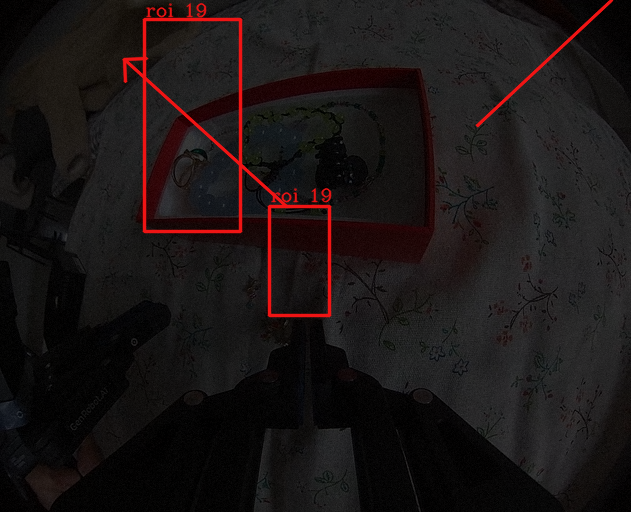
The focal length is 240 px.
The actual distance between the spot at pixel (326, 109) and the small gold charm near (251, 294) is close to one hundred twenty-five millimetres.
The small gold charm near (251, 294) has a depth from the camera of one hundred sixty-one millimetres.
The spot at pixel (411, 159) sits ninety-three millimetres from the camera.
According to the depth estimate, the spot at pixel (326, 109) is one hundred thirteen millimetres from the camera.
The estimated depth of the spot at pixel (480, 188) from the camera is one hundred twenty millimetres.
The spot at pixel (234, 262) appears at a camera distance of one hundred sixty-nine millimetres.
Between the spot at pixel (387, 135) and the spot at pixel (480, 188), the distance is seventy-six millimetres.
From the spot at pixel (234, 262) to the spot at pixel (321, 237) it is eighty-six millimetres.
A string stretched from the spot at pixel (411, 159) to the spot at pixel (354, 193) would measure thirty-one millimetres.
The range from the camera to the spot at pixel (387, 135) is one hundred millimetres.
